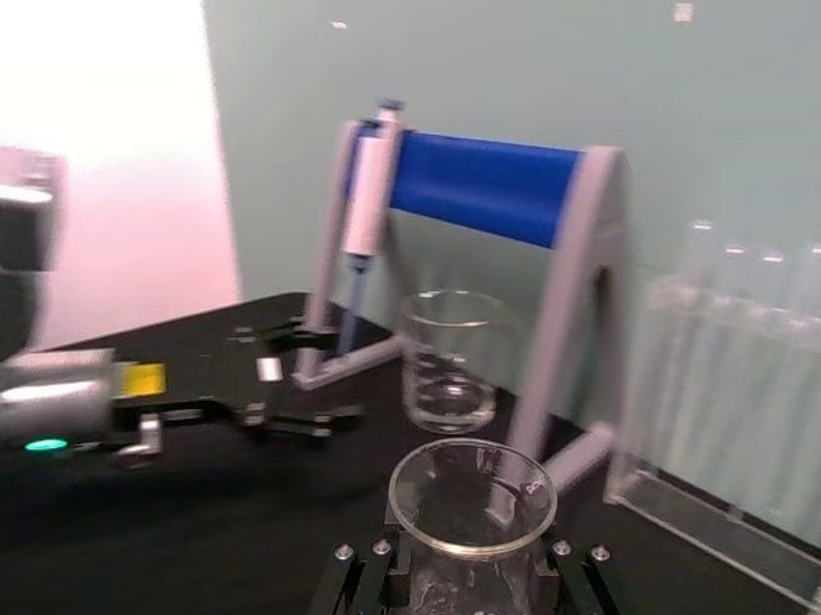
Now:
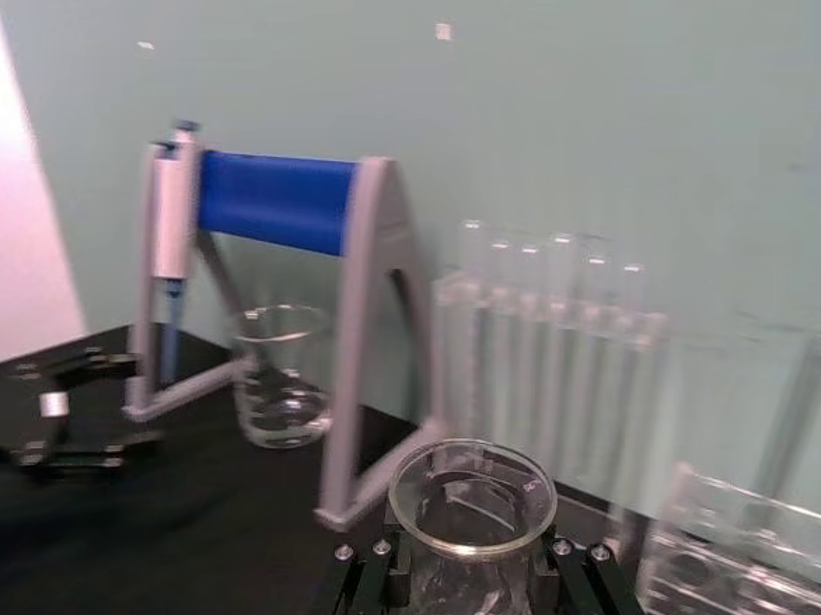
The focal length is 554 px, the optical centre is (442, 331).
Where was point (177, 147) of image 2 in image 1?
[381, 126]
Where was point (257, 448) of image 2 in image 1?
[417, 430]
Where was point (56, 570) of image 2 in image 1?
[249, 522]
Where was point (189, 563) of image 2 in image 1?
[368, 537]
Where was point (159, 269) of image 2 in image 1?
[348, 245]
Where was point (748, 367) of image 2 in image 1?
out of view
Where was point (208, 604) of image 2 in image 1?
hidden
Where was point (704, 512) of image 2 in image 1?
out of view
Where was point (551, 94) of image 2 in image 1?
[813, 86]
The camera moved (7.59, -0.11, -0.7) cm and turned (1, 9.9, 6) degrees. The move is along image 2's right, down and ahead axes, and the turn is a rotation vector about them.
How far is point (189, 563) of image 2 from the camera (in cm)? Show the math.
Match in image 1: (368, 537)
Lens distortion: small
Corrected for the turn = (368, 537) rotated by (-1, -9.9, -6) degrees = (290, 568)
Shift in x = 290 - 189 = 101 px
Pixels from centre = 290 - 442 = -152 px
Depth = (focal length × move right - pixels from centre × move ahead) / shift = (554 × 7.59 - (-152) × (-0.7)) / 101 = (4204.86 - 106.4) / 101 = 4098.46 / 101 = 40.6 cm
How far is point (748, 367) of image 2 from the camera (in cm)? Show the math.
Match in image 1: out of view, so can't triangulate
Depth by eye ≈ 36.2 cm
